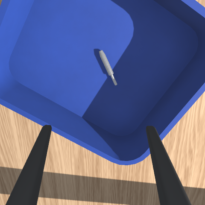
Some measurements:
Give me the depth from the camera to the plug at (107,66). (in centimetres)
~27.5 cm
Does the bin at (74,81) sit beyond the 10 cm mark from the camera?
yes
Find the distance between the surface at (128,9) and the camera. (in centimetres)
~25.6 cm
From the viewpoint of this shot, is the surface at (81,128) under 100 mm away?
no
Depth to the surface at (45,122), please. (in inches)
~9.6 in
